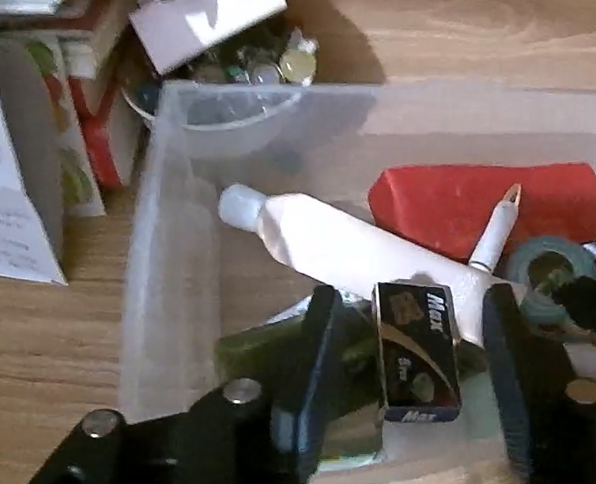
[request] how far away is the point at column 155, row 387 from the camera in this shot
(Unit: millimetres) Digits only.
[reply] 136
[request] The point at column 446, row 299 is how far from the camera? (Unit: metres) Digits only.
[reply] 0.173
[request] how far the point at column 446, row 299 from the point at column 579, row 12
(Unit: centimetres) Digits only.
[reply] 26.7
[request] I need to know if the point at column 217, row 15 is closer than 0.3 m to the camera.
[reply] yes
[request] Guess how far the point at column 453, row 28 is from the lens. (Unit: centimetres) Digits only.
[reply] 29.9
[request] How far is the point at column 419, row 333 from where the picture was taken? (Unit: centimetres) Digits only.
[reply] 16.3
